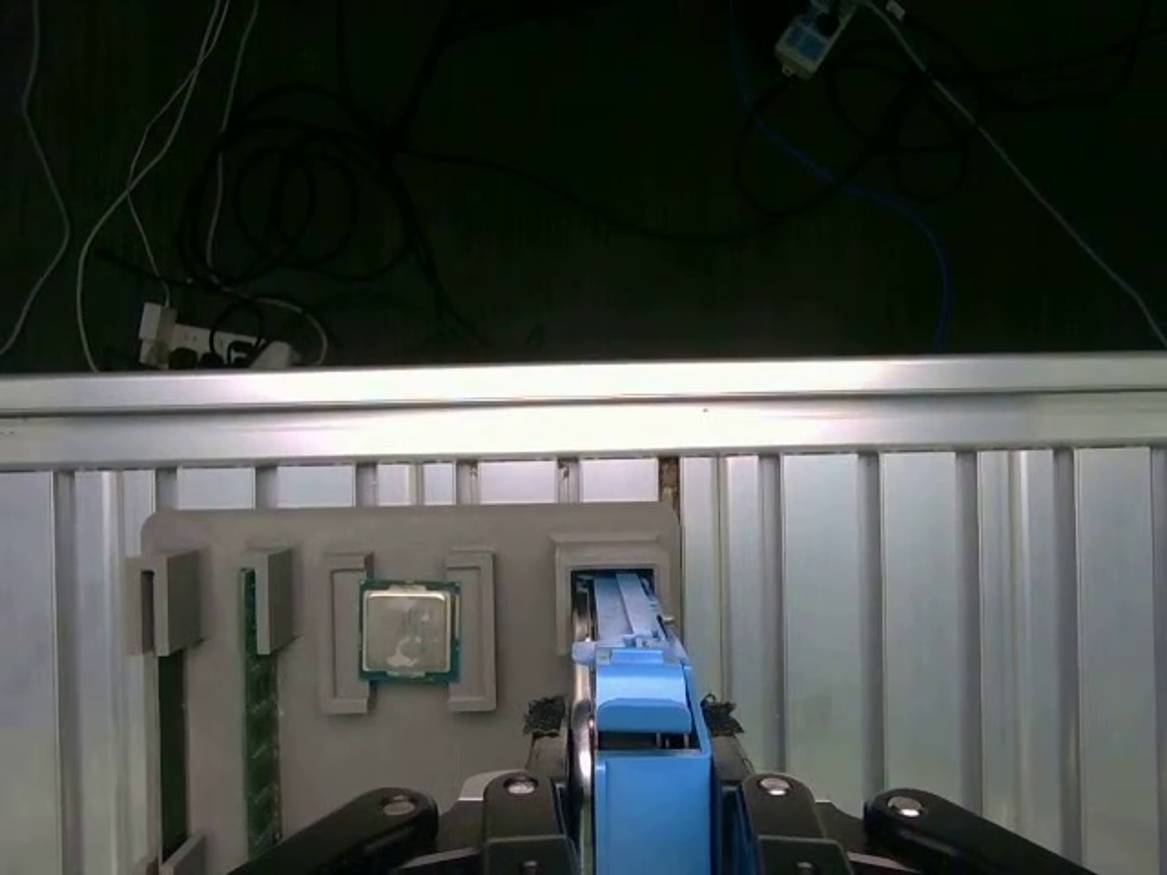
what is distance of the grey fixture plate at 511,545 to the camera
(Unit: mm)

Roughly 273 mm.

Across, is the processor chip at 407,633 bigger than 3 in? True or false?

false

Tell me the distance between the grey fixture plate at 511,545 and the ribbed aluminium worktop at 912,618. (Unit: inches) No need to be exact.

Looks like 6 in.

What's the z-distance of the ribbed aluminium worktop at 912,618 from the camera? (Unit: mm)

About 284 mm from the camera.

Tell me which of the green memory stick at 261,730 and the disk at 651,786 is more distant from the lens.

The green memory stick is farther.

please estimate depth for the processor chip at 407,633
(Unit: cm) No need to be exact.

Roughly 26 cm.

